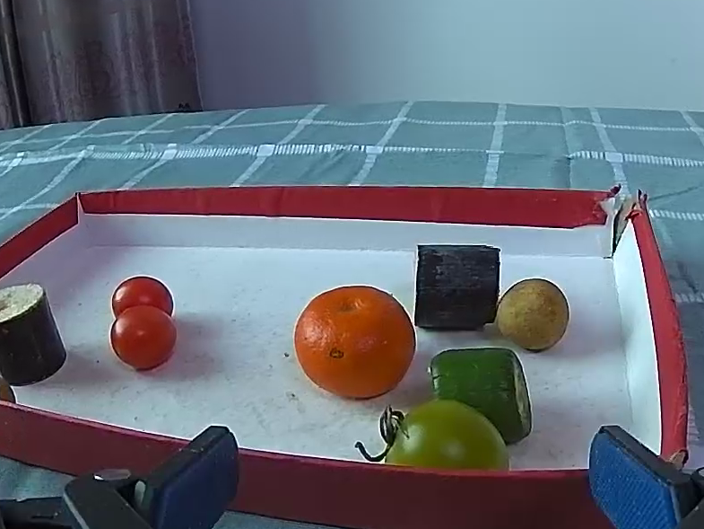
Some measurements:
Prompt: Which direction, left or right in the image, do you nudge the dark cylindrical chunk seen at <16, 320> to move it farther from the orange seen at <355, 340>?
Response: Left

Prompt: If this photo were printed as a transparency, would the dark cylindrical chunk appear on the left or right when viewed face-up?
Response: Left

